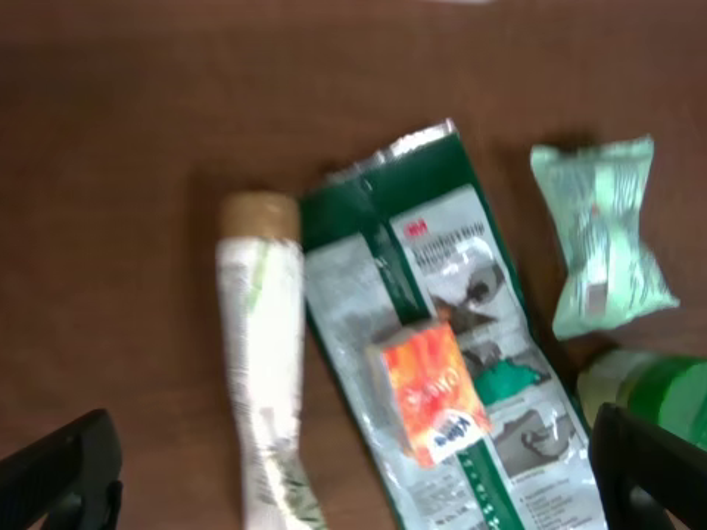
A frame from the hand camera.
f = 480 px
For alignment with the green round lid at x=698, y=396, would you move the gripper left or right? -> right
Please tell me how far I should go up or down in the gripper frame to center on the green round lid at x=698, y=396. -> 9.8 cm down
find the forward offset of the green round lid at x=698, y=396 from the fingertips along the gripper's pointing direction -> 12.2 cm
